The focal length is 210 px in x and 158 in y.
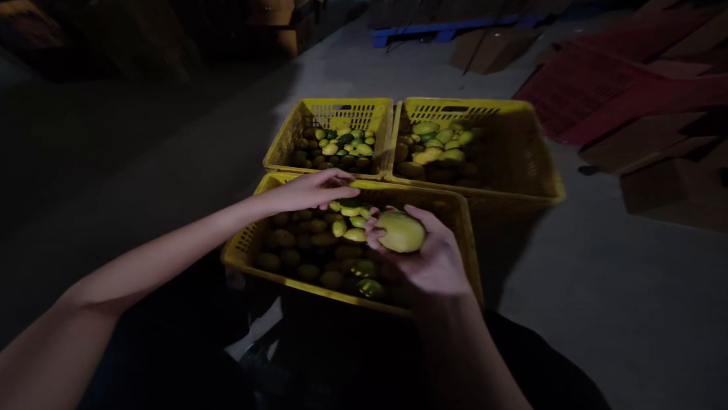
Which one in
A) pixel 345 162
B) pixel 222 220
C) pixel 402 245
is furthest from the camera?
pixel 345 162

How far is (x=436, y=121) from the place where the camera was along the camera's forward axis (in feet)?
3.061

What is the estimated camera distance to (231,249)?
0.441m

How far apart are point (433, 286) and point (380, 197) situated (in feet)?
1.425

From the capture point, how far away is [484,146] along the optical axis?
930 millimetres

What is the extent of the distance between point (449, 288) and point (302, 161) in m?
0.768

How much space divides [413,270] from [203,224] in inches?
8.60

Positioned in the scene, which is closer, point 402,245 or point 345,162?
point 402,245

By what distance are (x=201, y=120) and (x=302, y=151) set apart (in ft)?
3.426

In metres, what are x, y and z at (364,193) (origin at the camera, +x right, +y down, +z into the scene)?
(0.001, -0.044, 0.637)

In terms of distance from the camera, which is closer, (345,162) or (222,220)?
(222,220)

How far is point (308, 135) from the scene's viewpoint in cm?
90.5

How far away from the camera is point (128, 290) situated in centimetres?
13.5

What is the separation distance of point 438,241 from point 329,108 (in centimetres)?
85.4

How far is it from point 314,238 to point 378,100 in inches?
28.05

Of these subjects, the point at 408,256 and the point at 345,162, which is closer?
the point at 408,256

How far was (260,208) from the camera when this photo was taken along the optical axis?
207mm

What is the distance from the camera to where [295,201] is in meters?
0.224

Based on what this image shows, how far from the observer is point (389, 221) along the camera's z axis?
0.924 ft

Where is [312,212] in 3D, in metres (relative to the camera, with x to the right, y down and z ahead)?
(-0.151, 0.033, 0.657)

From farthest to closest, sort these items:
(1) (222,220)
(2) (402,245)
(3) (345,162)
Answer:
1. (3) (345,162)
2. (2) (402,245)
3. (1) (222,220)

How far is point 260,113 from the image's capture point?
1.297m

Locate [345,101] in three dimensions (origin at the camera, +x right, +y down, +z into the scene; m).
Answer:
(-0.059, -0.534, 0.819)
